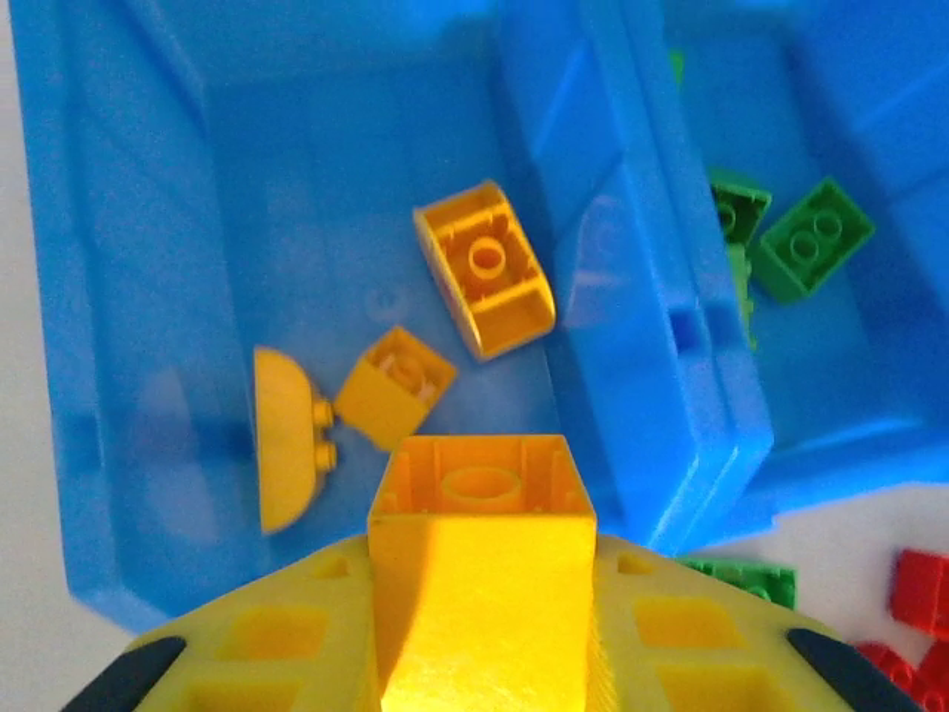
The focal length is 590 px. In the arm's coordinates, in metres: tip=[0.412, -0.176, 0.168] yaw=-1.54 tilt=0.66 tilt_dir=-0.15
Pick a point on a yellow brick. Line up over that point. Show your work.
Yellow brick: pixel (482, 497)
Going straight down, the gripper lands at: (485, 572)
Offset right in the picture ≈ -0.001 m
Offset up in the picture ≈ 0.011 m
Picture right, in the arm's axes = (cos(yaw), sin(yaw)) = (cos(-1.54), sin(-1.54)) = (0.031, -1.000)
Picture up, in the arm's axes = (-sin(yaw), cos(yaw)) = (1.000, 0.031)
Move = offset right × picture right + offset up × picture up = -0.001 × (0.031, -1.000) + 0.011 × (1.000, 0.031) = (0.011, 0.001) m
Target = tip + move = (0.412, -0.176) + (0.011, 0.001) = (0.423, -0.175) m
Distance to move = √(0.011² + 0.001²) = 0.011 m
Lined up to begin with (within 0.02 m)? 0.011 < 0.02, so yes
